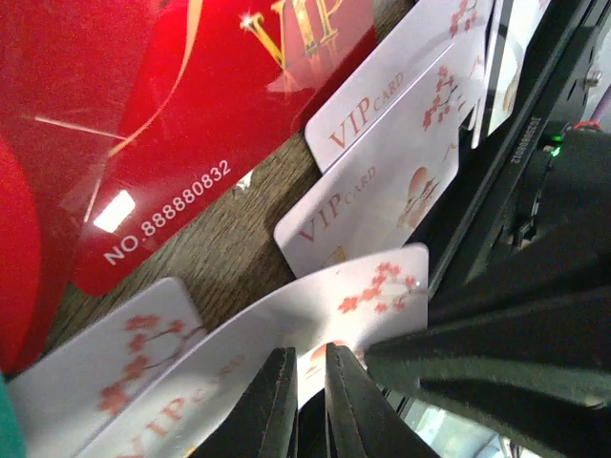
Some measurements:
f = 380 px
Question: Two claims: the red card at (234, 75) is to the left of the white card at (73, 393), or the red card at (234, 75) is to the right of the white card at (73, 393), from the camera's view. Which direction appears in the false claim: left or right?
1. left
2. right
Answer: 1.

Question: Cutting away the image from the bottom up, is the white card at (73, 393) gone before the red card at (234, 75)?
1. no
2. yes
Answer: 2.

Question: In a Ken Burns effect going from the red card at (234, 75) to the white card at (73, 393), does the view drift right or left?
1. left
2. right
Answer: 1.

